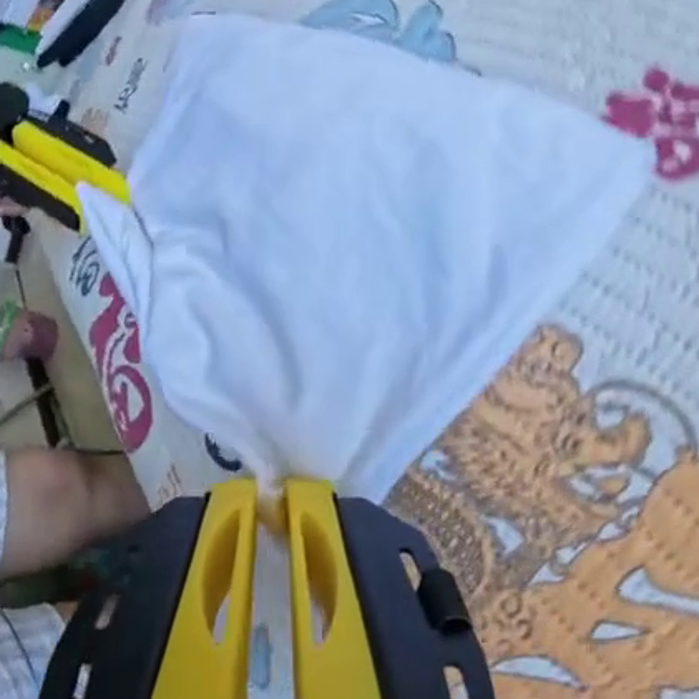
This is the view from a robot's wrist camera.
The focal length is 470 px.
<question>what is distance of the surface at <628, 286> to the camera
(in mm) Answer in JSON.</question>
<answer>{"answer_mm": 153}</answer>
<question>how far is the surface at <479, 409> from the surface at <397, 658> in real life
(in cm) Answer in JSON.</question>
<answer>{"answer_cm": 12.3}</answer>
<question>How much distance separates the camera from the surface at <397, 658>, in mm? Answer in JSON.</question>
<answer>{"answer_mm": 63}</answer>
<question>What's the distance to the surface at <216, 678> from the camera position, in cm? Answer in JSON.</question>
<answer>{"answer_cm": 5.6}</answer>
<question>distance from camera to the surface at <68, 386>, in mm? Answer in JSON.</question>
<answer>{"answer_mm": 1764}</answer>
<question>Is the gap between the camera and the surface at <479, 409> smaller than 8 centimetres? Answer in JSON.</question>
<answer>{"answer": false}</answer>
